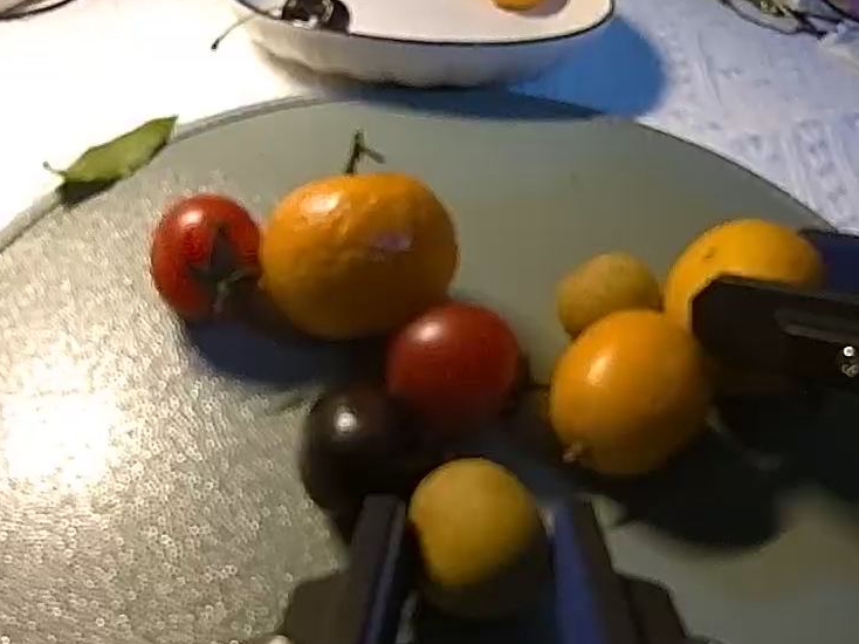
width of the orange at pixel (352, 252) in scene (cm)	4.3
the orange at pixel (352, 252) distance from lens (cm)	14.3
